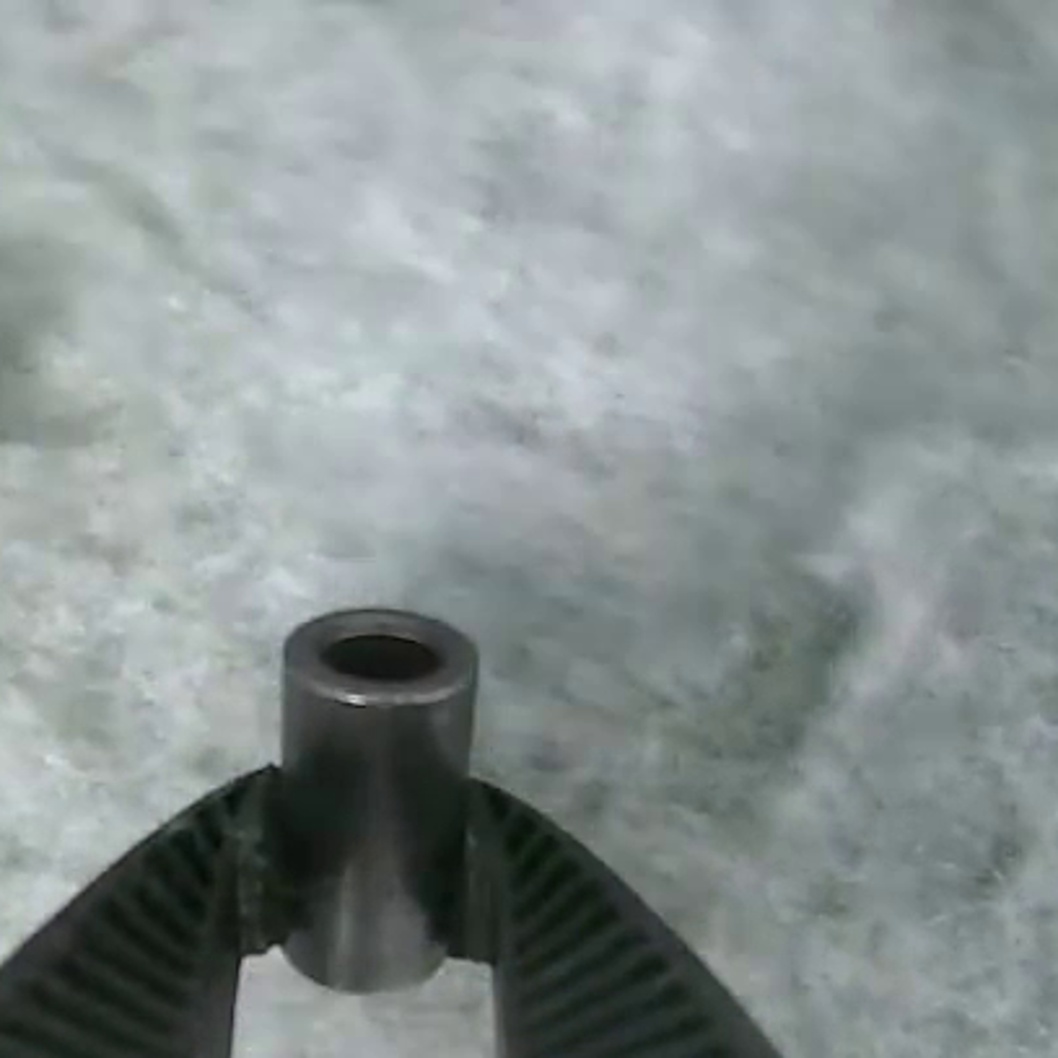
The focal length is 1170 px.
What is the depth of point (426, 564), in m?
0.137
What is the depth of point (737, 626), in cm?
13.9
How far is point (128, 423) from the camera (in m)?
0.133
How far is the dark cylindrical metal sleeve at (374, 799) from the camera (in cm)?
12.0
